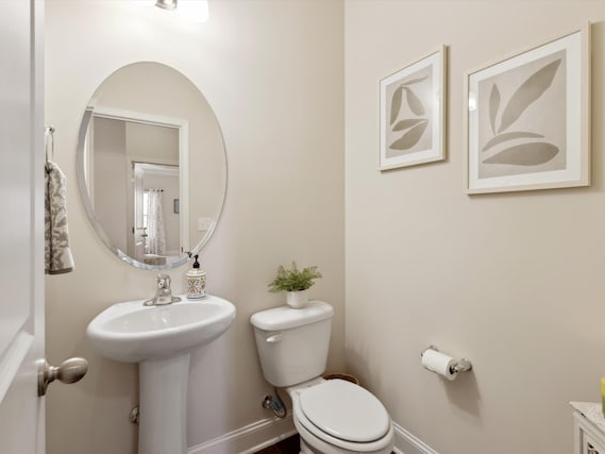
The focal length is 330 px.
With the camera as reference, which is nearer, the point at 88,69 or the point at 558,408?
the point at 558,408

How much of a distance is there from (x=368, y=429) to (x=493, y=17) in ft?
5.49

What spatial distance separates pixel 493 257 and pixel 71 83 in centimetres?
182

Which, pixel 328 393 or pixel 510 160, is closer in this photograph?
pixel 510 160

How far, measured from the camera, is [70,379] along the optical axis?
624 millimetres

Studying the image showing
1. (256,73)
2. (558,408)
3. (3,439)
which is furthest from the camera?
(256,73)

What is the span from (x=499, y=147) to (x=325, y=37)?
4.20 ft

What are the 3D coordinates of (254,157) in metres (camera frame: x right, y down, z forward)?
(-0.25, -0.37, 1.75)

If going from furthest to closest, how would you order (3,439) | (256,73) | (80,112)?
(256,73), (80,112), (3,439)

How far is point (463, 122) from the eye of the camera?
4.55 ft

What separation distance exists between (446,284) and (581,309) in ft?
1.64

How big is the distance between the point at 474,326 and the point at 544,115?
0.86 metres

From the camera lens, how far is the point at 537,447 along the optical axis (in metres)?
1.15

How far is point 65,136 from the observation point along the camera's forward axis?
52.2 inches

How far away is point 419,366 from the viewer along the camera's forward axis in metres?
1.59

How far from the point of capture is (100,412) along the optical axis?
1386 millimetres

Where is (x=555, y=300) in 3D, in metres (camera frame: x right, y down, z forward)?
(0.89, 0.26, 1.11)

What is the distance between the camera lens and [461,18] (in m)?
1.39

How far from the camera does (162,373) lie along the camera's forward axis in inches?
51.2

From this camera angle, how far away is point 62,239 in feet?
3.57

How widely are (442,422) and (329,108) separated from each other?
1777 millimetres

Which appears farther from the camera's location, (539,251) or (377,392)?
(377,392)

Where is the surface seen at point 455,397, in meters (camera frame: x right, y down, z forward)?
(0.68, 0.76, 1.42)
